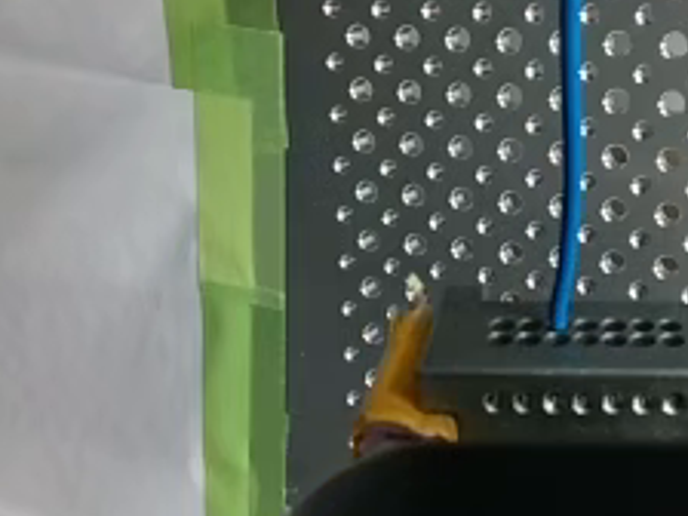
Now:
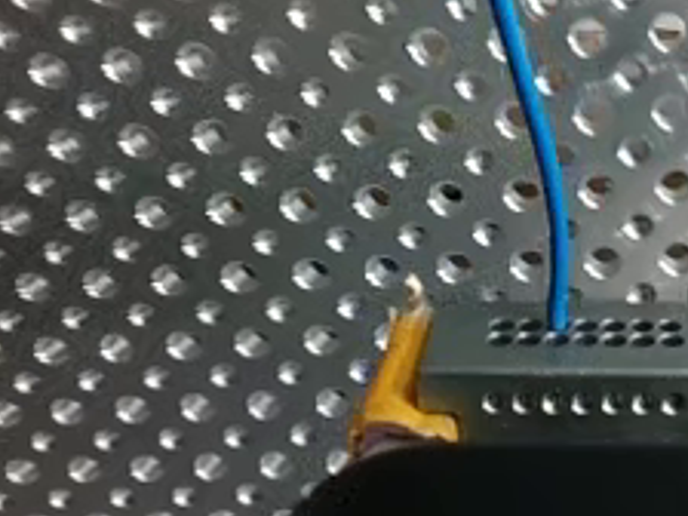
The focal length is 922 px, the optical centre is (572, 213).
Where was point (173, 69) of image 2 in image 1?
[651, 218]
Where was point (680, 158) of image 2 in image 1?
out of view
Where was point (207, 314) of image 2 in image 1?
hidden
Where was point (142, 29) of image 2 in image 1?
[636, 188]
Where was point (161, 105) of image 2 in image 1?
[635, 241]
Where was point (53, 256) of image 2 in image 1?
hidden
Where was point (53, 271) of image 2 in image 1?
hidden
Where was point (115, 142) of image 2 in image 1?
[596, 261]
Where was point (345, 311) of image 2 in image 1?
out of view
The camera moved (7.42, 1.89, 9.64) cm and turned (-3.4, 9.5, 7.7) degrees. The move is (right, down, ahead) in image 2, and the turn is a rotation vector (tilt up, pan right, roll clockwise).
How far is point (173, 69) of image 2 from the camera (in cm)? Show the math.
Match in image 1: (651, 218)
Lens distortion: small
Corrected for the turn = (651, 218) rotated by (3.4, -9.5, -7.7) degrees = (494, 163)
Disparity in x = 494 - 173 = 321 px
Pixels from centre = 494 - 572 = -78 px
Depth = (focal length × move right - pixels from centre × move ahead) / disparity = (922 × 7.42 - (-78) × 9.64) / 321 = (6841.24 - (-751.92)) / 321 = 7593.16 / 321 = 23.7 cm
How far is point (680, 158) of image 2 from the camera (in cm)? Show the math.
Match in image 1: out of view, so can't triangulate
Estimated depth ≈ 23.7 cm
